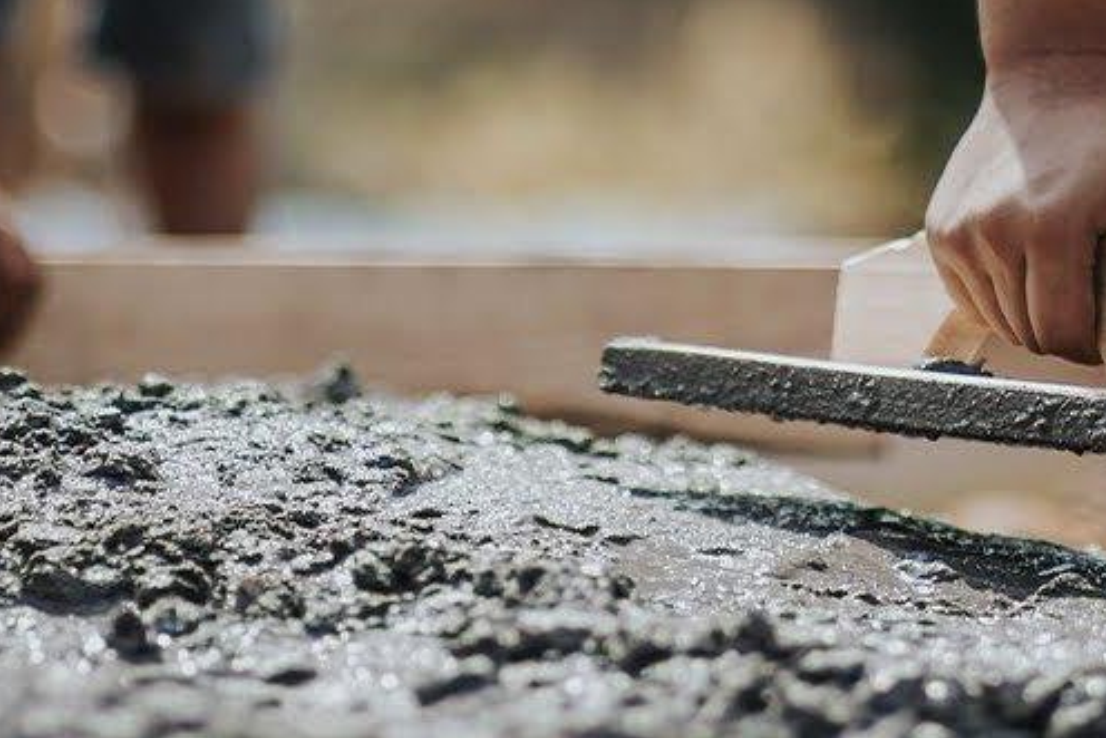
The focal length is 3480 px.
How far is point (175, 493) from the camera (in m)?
1.353
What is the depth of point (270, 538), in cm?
129.6
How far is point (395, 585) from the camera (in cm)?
125.2
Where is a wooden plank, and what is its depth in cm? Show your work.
Location: (431, 322)
Edges: (36, 315), (826, 328)
Size in the image = sqrt((826 - 36)^2 + (328 - 315)^2) = 790 px
Physical size ≈ 41.5 cm
Distance from the camera = focal length * physical size / size in the image = 3480 * 41.5 / 790 = 182.8 cm
